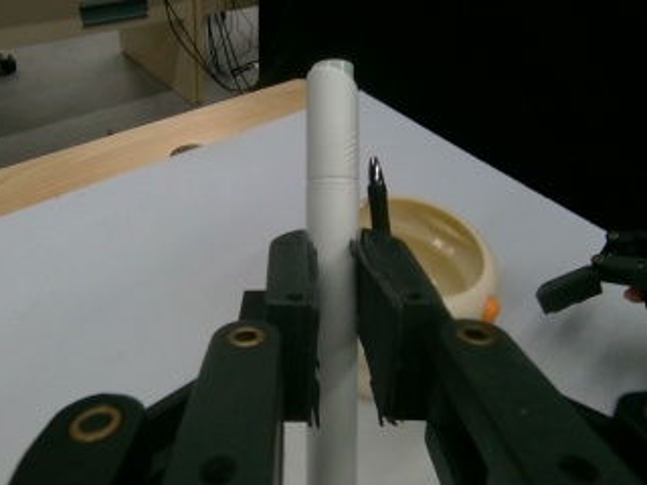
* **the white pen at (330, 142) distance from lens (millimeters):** 102
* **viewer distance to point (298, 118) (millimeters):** 522
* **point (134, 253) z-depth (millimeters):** 336
